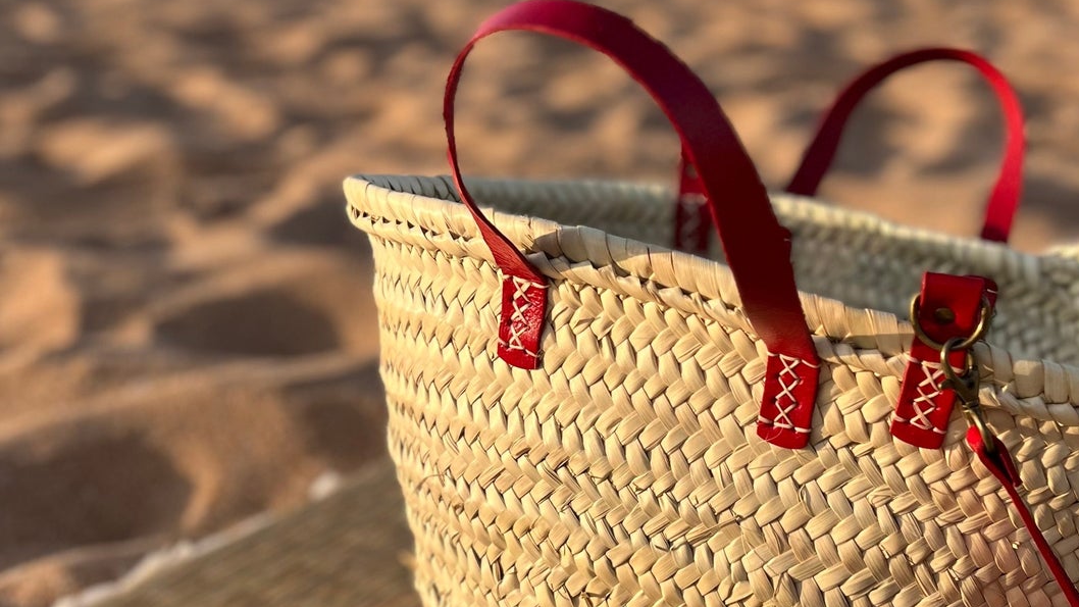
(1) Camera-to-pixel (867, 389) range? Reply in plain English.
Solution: Pixel (867, 389) appears at a camera distance of 0.808 m.
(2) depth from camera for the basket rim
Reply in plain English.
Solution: The camera is separated from the basket rim by 0.798 m.
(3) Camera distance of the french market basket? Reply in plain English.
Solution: The z-distance from the camera to the french market basket is 0.832 m.
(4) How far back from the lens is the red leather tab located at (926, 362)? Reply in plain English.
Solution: The camera depth at the red leather tab located at (926, 362) is 0.792 m.
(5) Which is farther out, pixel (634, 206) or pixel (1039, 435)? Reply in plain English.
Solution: Ranking pixel (634, 206) and pixel (1039, 435) by depth, the farther comes out as pixel (634, 206).
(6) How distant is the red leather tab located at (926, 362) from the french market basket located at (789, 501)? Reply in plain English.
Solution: The french market basket located at (789, 501) and the red leather tab located at (926, 362) are 0.085 m apart.
